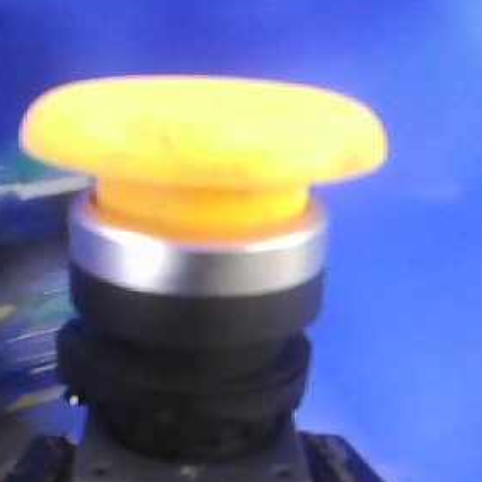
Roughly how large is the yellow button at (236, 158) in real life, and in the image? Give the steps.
Real span ≈ 4.1 cm
Edge pixels: (38, 158), (385, 158)
Span in the image = 385 − 38 = 347 px
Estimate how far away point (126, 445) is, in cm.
10.6
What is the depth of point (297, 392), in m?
0.106
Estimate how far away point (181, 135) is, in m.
0.090
